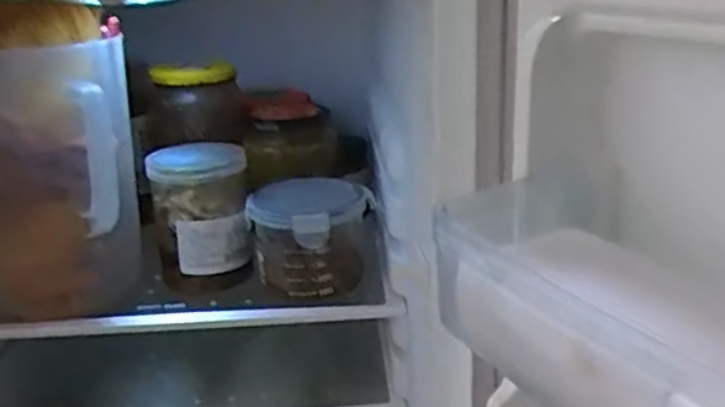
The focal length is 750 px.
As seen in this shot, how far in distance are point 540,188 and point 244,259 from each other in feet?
1.30

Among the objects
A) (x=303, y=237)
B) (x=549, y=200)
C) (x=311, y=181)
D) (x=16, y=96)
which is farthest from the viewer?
(x=311, y=181)

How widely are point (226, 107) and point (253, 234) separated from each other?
5.61 inches

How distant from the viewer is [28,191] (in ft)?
1.88

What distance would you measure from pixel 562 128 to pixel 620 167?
2.9cm

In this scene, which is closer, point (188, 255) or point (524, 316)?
point (524, 316)

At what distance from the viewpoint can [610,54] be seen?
288 millimetres

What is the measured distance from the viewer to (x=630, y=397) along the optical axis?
0.21 meters

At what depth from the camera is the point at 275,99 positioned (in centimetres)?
76.9

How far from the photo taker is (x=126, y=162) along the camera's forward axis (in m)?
0.62

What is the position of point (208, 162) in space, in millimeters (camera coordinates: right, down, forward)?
(-127, -34, 620)

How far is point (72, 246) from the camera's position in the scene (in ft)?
1.95

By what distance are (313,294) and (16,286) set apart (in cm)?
23.8

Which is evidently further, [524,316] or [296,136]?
[296,136]

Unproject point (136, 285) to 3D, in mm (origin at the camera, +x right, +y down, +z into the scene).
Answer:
(-198, 72, 654)

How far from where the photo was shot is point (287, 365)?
715 millimetres

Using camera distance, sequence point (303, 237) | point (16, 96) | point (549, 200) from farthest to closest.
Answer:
point (303, 237) → point (16, 96) → point (549, 200)

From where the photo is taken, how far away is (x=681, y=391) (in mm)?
196

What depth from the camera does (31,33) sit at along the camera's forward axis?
603 mm

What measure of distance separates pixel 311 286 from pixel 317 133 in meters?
0.14

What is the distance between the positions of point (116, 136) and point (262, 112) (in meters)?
0.17

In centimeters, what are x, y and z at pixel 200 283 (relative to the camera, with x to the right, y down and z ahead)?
(-14.1, 6.9, 65.2)

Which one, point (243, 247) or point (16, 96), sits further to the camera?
point (243, 247)
